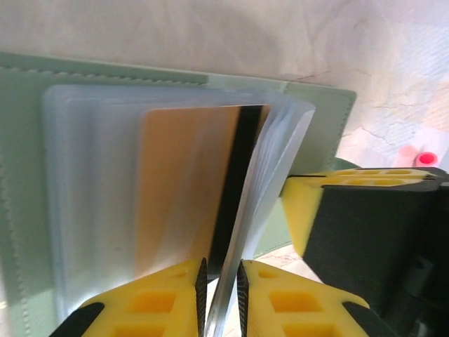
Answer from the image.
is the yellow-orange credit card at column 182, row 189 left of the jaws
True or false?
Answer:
true
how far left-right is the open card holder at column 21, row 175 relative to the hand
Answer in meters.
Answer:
0.051 m left
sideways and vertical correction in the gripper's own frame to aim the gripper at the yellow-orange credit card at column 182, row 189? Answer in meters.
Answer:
0.015 m left; 0.021 m up
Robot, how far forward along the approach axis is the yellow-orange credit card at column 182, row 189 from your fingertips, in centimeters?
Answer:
~2.1 cm
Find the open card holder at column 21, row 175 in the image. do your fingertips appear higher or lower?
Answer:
lower
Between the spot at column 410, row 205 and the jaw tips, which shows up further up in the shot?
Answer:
the spot at column 410, row 205
